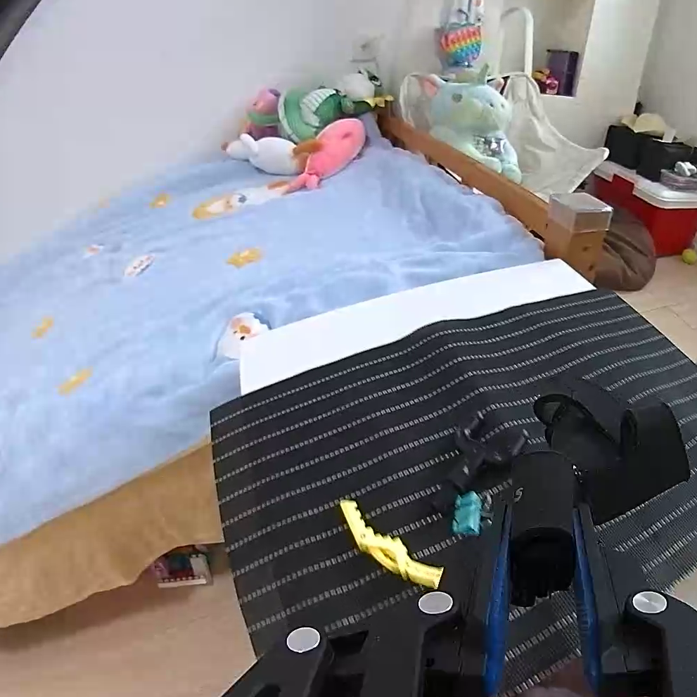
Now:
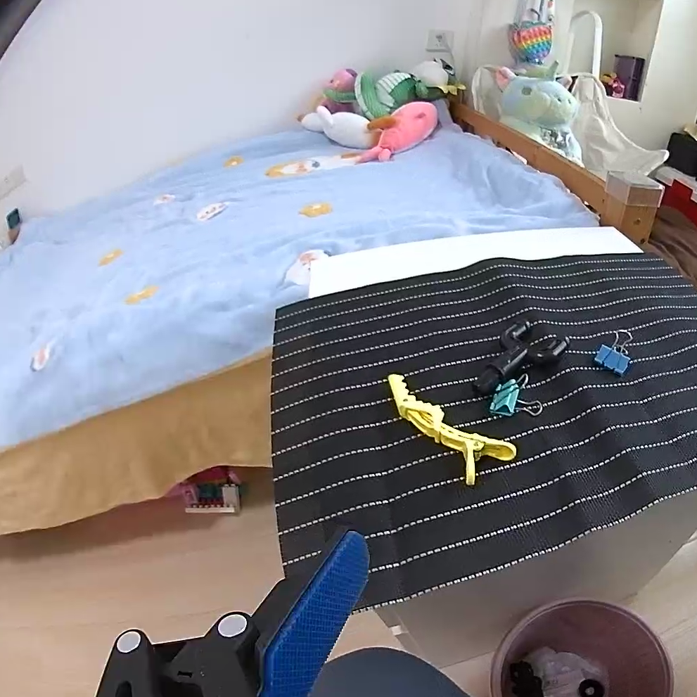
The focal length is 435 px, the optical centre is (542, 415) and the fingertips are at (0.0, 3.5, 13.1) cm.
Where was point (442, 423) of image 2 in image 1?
[406, 560]
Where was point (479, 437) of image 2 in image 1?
[447, 571]
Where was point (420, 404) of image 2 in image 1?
[379, 539]
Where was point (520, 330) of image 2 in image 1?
[472, 424]
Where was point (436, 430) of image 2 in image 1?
[401, 569]
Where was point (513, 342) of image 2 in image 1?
[467, 442]
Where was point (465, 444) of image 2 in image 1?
[435, 582]
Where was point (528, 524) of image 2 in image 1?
[512, 654]
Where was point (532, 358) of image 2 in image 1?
[491, 461]
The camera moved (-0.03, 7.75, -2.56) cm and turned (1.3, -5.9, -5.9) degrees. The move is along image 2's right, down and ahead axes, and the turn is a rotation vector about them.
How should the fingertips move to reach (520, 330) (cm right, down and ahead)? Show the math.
Match in image 1: (472, 424)
Lens distortion: small
Without the rotation = (472, 424) rotated by (-1.3, 5.9, 5.9) degrees = (516, 429)
Disparity in y = 429 - 330 = 99 px
Pixels from centre = 429 - 415 = 14 px
Depth = (focal length * move down - pixels from centre * move ahead) / disparity = (435 * 7.75 - 14 * (-2.56)) / 99 = (3371.25 - (-35.84)) / 99 = 3407.09 / 99 = 34.4 cm
Right of the camera = (x - centre x) * depth / focal length = (520 - 542) * 34.4 / 435 = -1.7 cm
Down from the camera = (y - centre y) * depth / focal length = (330 - 415) * 34.4 / 435 = -6.7 cm
From the fingertips = (right, down, depth) - fingertips = (-1.7, -6.7, 34.4) - (0.0, 3.5, 13.1) = (-1.7, -10.2, 21.3) cm
Would the fingertips close on that exact spot? no
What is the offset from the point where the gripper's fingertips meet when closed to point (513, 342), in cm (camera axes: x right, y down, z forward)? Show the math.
Match in image 1: (467, 442)
Lens distortion: small
Without the rotation = (467, 442) rotated by (-1.3, 5.9, 5.9) degrees = (509, 446)
Disparity in y = 446 - 342 = 104 px
Pixels from centre = 446 - 415 = 31 px
Depth = (focal length * move down - pixels from centre * move ahead) / disparity = (435 * 7.75 - 31 * (-2.56)) / 104 = (3371.25 - (-79.36)) / 104 = 3450.61 / 104 = 33.2 cm
Right of the camera = (x - centre x) * depth / focal length = (513 - 542) * 33.2 / 435 = -2.2 cm
Down from the camera = (y - centre y) * depth / focal length = (342 - 415) * 33.2 / 435 = -5.6 cm
From the fingertips = (right, down, depth) - fingertips = (-2.2, -5.6, 33.2) - (0.0, 3.5, 13.1) = (-2.2, -9.1, 20.1) cm
Would the fingertips close on that exact spot? no
